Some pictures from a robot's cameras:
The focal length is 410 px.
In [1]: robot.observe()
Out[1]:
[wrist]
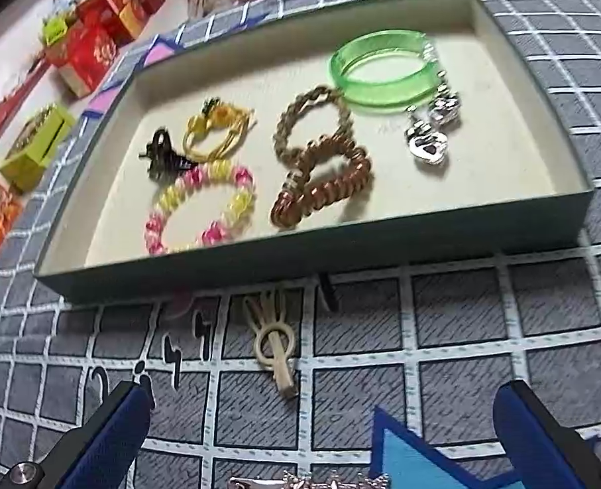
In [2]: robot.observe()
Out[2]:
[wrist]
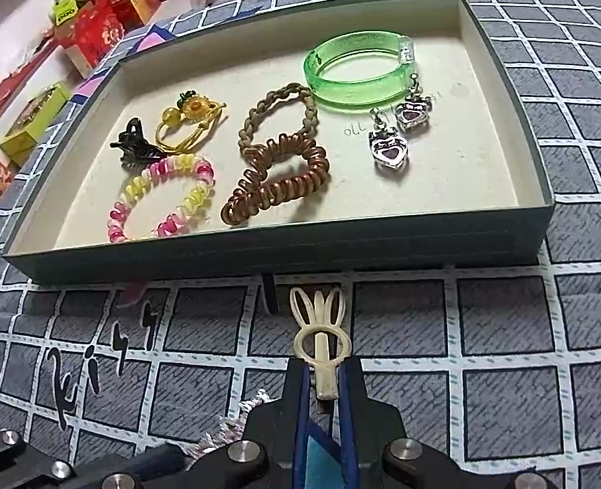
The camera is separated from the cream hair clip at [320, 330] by 14.4 centimeters.
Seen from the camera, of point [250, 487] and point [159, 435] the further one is point [159, 435].
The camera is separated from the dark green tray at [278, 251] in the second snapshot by 16.6 centimeters.
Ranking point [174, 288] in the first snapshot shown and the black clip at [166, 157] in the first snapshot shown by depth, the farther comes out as the black clip at [166, 157] in the first snapshot shown.
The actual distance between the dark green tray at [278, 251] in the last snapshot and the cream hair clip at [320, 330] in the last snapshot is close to 3.9 centimeters.
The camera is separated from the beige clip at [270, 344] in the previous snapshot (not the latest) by 17.4 centimeters.
